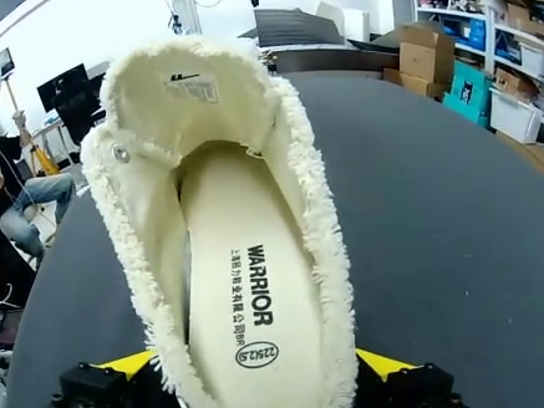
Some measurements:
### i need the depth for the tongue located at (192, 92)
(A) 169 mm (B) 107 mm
(B) 107 mm

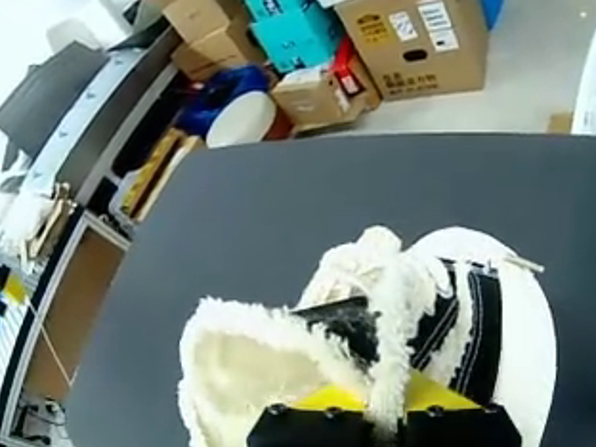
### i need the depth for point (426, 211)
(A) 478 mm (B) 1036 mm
(A) 478 mm

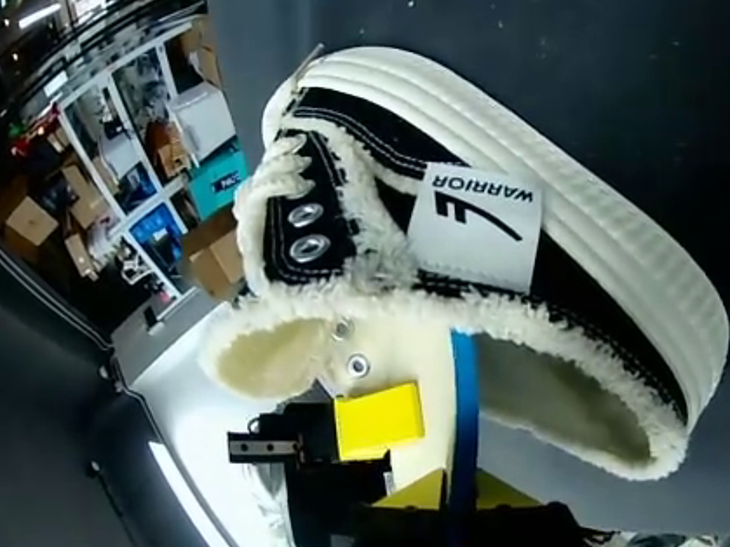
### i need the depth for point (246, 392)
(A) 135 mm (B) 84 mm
(A) 135 mm

